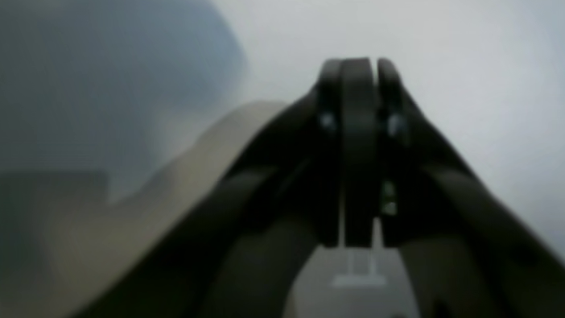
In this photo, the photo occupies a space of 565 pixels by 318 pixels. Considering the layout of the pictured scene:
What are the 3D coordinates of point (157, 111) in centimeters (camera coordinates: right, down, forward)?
(-4.4, -1.8, 16.7)

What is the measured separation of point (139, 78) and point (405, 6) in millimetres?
101

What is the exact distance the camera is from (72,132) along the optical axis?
17.1 cm

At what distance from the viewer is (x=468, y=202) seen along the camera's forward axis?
69 millimetres

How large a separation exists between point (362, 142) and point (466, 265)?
0.110 ft

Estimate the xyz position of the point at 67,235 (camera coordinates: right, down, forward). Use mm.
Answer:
(-74, 26, 172)

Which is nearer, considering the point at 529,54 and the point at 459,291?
the point at 459,291

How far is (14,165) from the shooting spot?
17.4 centimetres

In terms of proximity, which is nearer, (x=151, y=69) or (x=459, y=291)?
(x=459, y=291)

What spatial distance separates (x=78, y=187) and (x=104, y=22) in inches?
2.37

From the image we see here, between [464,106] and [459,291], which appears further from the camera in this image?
[464,106]

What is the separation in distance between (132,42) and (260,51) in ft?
0.15

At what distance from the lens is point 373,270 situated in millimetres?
156

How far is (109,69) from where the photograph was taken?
168 mm

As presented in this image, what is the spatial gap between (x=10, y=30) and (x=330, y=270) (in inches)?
5.70

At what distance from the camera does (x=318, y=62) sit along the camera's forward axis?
0.518ft

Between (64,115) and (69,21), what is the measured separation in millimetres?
34

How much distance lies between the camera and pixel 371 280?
6.16 inches

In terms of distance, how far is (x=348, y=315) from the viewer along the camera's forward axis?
0.16 meters

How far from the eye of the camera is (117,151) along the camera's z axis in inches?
6.65

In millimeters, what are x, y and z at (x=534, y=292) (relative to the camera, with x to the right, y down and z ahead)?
(33, 18, 54)
